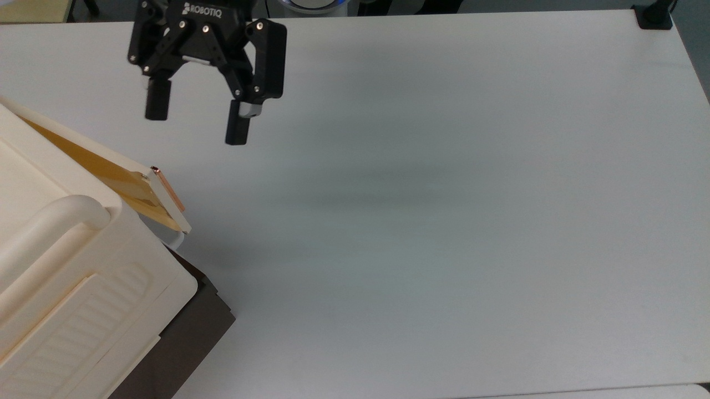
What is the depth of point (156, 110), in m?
0.45
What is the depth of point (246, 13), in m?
0.40
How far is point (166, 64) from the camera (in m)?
0.45
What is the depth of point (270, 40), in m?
0.39
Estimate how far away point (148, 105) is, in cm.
44.5
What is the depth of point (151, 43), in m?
0.46
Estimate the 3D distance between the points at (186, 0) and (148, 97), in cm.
9.2
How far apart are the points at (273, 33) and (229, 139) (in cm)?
9.4
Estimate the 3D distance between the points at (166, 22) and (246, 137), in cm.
13.0
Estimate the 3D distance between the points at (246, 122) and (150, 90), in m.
0.10
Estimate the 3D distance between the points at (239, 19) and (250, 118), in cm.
7.9
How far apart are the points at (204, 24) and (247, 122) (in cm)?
8.4
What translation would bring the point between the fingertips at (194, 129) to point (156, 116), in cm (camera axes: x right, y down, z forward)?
-3.9, -1.4, 1.1
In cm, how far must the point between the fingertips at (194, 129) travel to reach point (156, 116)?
4.3
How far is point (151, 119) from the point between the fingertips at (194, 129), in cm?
4.3
